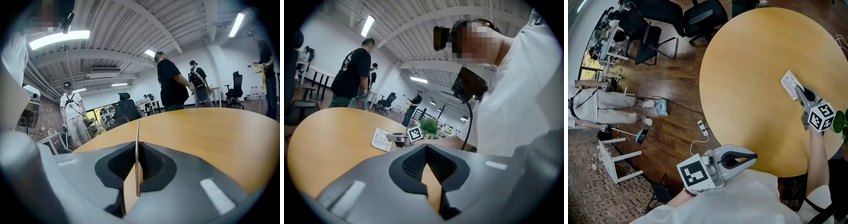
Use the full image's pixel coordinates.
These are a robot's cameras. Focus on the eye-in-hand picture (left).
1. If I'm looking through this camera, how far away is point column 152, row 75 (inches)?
163.4 in
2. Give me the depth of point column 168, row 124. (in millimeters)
367 mm
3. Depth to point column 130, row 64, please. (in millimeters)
3369 mm
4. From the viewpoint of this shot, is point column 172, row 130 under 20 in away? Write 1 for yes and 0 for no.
1
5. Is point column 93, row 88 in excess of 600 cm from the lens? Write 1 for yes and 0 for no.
0
